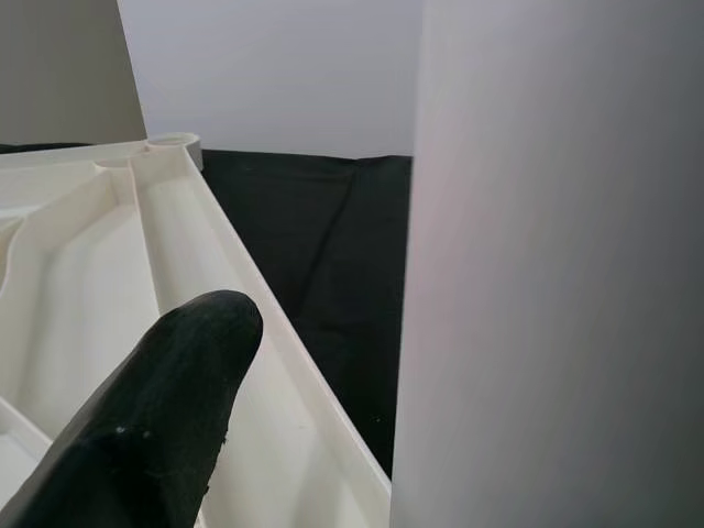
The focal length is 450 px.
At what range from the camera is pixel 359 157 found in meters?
0.514

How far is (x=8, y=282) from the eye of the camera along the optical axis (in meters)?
0.240

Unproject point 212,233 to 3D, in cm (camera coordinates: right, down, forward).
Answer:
(-9.0, -1.4, 28.7)

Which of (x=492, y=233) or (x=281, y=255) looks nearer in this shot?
(x=492, y=233)

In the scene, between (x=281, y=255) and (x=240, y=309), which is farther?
(x=281, y=255)

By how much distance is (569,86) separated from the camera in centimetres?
3.9

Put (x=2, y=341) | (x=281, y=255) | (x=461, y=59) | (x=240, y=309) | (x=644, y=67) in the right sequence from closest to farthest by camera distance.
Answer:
(x=644, y=67) → (x=461, y=59) → (x=240, y=309) → (x=2, y=341) → (x=281, y=255)

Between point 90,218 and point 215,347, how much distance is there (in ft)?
0.932

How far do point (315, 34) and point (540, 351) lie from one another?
1.636 feet

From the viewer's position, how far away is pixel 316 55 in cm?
48.4

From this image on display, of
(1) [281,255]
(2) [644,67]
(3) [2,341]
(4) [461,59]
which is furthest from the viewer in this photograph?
(1) [281,255]

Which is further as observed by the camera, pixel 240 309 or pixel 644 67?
pixel 240 309

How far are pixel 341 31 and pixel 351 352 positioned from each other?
1.257 feet

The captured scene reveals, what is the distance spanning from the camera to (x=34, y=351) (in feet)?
0.631

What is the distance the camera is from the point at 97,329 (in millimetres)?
205

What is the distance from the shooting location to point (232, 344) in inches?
3.29

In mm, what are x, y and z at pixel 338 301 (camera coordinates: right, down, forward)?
(-8, 25, 245)

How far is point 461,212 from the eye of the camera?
5.0 cm

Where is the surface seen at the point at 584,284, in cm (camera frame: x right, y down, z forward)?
(2.2, 0.3, 4.2)

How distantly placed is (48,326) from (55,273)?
0.054 metres

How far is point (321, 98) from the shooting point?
0.499m

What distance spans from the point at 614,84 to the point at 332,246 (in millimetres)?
272
